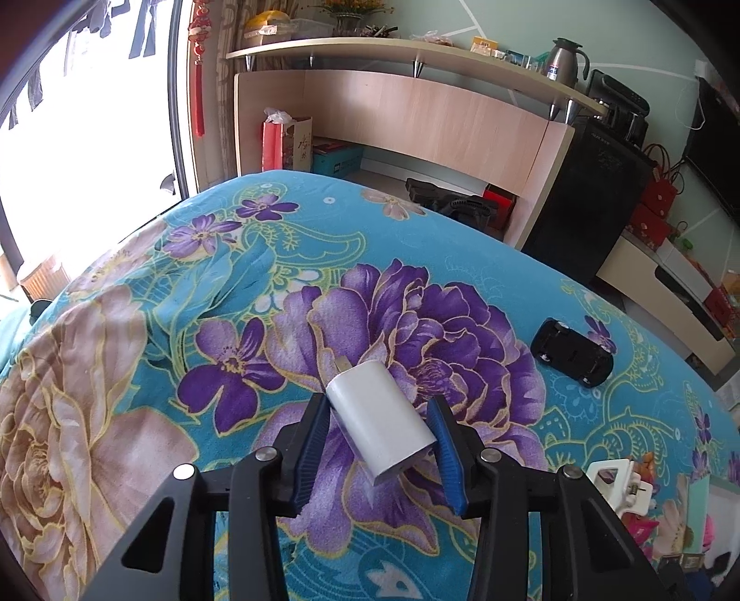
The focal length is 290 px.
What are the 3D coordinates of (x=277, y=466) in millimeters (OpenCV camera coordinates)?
(-27, 39, 69)

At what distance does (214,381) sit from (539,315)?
0.252m

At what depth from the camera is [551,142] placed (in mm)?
664

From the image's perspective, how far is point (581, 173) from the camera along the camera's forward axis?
72.4 cm

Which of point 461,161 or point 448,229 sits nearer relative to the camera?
point 448,229

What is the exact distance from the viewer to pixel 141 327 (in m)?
0.142

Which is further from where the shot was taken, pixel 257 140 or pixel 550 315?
pixel 257 140

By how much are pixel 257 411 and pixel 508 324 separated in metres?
0.191

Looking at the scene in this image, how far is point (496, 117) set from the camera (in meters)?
0.862

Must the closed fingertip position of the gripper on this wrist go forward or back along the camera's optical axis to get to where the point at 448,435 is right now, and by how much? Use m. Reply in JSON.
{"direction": "back", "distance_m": 0.047}

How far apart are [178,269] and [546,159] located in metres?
0.985

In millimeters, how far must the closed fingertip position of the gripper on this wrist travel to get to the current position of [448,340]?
83

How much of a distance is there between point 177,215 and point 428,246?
10.71 inches

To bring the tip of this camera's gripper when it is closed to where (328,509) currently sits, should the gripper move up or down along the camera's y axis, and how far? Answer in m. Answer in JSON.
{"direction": "down", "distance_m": 0.053}

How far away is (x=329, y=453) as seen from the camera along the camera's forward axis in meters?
0.134

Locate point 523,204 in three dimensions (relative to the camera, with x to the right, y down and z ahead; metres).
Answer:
(0.563, -0.461, 0.902)

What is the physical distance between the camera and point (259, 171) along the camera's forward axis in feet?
3.710

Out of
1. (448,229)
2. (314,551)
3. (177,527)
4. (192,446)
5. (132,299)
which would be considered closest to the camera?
(177,527)

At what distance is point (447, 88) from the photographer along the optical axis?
0.855 meters

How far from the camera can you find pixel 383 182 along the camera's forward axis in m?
1.379

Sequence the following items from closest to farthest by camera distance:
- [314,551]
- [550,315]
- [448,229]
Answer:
1. [314,551]
2. [550,315]
3. [448,229]

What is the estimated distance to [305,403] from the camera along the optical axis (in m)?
0.149

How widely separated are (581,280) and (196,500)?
1344 mm

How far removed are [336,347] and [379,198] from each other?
213 mm

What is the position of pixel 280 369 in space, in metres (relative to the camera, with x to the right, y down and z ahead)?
(-0.055, 0.025, 0.158)

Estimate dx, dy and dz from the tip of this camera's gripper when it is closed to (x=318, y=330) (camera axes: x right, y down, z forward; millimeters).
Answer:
(-36, -32, 48)

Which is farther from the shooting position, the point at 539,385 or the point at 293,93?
the point at 293,93
